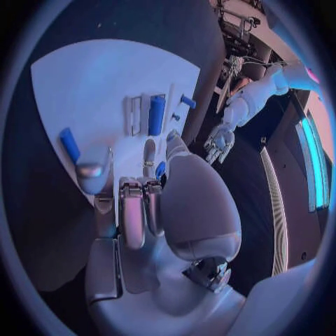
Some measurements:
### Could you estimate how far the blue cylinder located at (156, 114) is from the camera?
158 millimetres

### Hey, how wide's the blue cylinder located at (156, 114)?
26 millimetres

